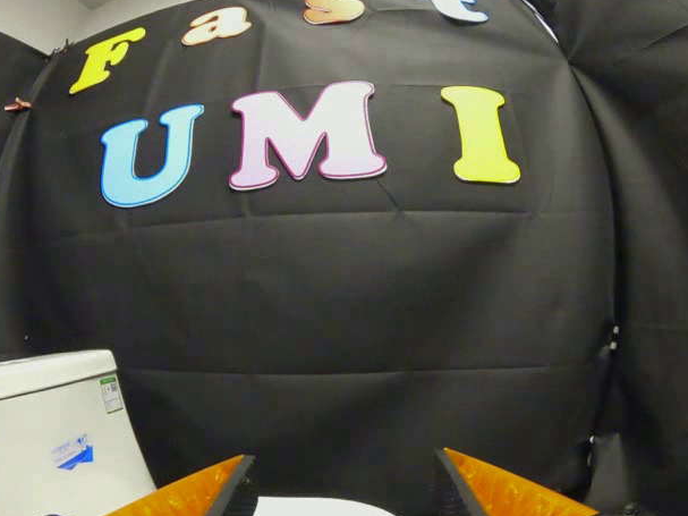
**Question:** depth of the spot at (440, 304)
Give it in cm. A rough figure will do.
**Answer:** 76

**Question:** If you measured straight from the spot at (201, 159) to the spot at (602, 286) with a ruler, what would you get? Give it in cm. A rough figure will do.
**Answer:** 104

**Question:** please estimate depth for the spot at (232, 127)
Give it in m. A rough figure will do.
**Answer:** 0.82

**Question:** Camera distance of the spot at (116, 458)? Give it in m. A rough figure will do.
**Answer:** 0.43

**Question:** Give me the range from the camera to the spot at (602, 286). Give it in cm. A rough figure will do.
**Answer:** 72

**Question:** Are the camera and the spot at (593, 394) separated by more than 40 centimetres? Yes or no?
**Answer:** Yes

